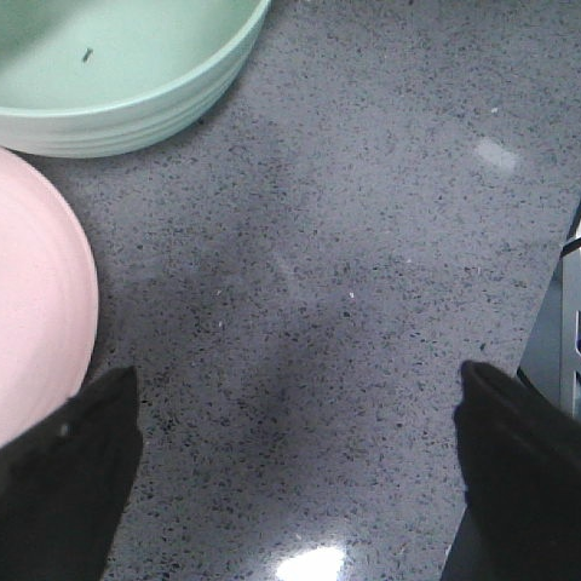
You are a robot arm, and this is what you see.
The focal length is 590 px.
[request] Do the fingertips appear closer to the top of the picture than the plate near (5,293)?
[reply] no
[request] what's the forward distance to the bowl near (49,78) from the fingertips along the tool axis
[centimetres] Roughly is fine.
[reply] approximately 24 centimetres
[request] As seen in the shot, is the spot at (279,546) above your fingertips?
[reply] no
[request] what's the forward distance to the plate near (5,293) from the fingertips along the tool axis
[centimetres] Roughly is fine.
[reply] approximately 17 centimetres
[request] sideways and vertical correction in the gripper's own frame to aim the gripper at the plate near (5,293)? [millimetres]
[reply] left by 137 millimetres and down by 41 millimetres
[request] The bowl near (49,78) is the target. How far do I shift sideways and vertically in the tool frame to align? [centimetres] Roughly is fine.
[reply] left by 13 centimetres and up by 5 centimetres
